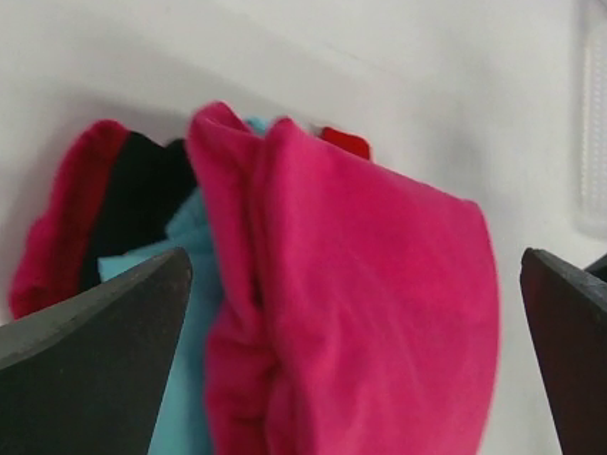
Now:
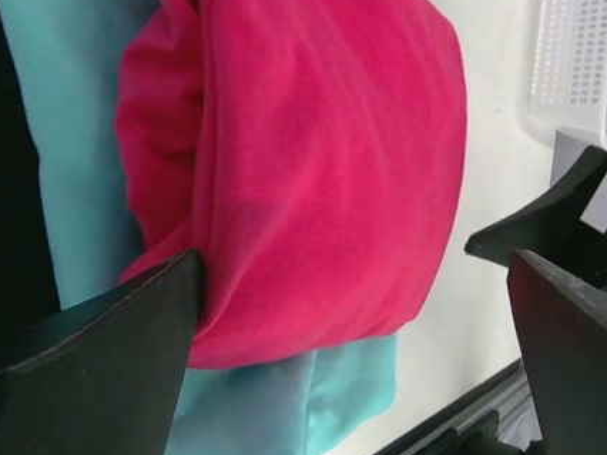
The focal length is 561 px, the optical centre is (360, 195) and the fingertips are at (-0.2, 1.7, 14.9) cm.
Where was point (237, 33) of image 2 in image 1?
[296, 333]
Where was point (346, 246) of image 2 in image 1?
out of view
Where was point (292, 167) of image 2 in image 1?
[347, 423]
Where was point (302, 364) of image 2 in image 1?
out of view
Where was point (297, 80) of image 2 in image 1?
[344, 347]
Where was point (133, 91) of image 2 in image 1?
[217, 376]
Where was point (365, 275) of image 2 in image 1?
out of view
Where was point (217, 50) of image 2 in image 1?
[279, 348]
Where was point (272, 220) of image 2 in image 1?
out of view
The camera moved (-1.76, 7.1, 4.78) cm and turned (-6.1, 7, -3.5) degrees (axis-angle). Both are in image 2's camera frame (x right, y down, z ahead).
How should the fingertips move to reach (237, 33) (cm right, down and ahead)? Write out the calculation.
In image 1: (296, 333)
Lens distortion: small
Without the rotation = (296, 333) rotated by (6.1, -7, 3.5) degrees = (221, 267)
Shift in y = 267 − 33 = 234 px
Pixels from centre = 267 − 195 = 72 px
Depth = (focal length × move down − pixels from centre × move ahead) ÷ shift = (561 × 7.1 − 72 × 4.78) ÷ 234 = (3983.1 − 344.16) ÷ 234 = 3638.94 ÷ 234 = 15.6 cm
Right of the camera = (x − centre x) × depth ÷ focal length = (237 − 360) × 15.6 ÷ 561 = -3.4 cm
Down from the camera = (y − centre y) × depth ÷ focal length = (33 − 195) × 15.6 ÷ 561 = -4.5 cm
Offset = (right, down, depth) − fingertips = (-3.4, -4.5, 15.6) − (-0.2, 1.7, 14.9) = (-3.2, -6.2, 0.7) cm
Would closing now pinch that exact spot? no
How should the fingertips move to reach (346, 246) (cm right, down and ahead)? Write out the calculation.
In image 1: out of view, so can't triangulate
Estimated depth ≈ 20.2 cm
Right of the camera = (x − centre x) × depth ÷ focal length = (346 − 360) × 20.2 ÷ 561 = -0.5 cm
Down from the camera = (y − centre y) × depth ÷ focal length = (246 − 195) × 20.2 ÷ 561 = 1.8 cm
Offset = (right, down, depth) − fingertips = (-0.5, 1.8, 20.2) − (-0.2, 1.7, 14.9) = (-0.3, 0.1, 5.3) cm
Would closing now pinch that exact spot? no
